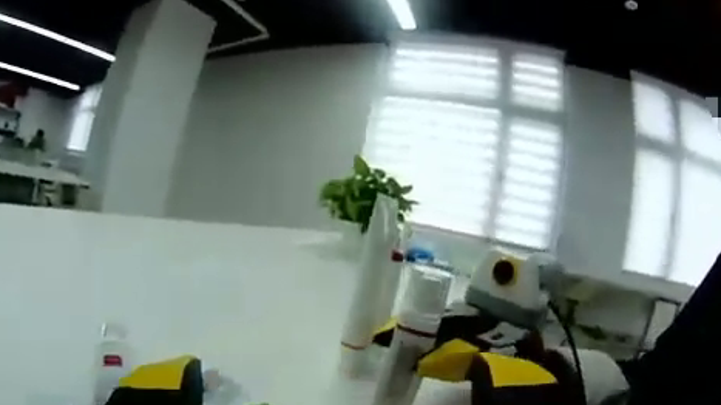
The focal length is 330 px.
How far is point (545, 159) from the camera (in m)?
2.314
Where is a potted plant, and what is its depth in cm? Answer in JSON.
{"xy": [349, 198], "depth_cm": 130.8}
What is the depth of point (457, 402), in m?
0.272
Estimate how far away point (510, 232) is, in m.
2.410
